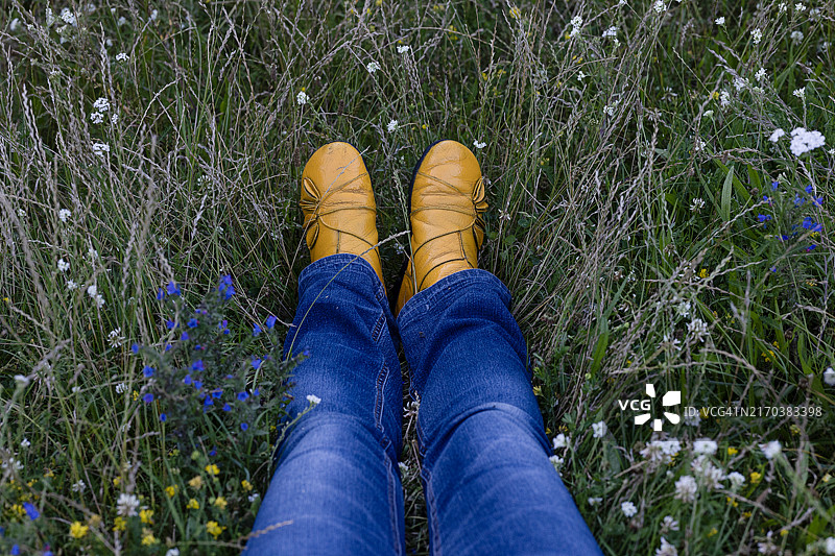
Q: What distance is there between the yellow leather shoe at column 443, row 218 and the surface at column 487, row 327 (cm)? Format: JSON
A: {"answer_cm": 22.6}
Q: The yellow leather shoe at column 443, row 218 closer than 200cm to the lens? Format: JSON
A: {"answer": true}
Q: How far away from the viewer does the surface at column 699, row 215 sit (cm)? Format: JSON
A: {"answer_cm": 101.2}
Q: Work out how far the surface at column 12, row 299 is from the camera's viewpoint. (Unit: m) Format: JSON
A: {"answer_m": 0.952}
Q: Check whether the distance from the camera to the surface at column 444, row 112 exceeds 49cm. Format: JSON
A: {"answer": true}
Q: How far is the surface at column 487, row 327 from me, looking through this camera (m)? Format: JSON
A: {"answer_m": 0.908}
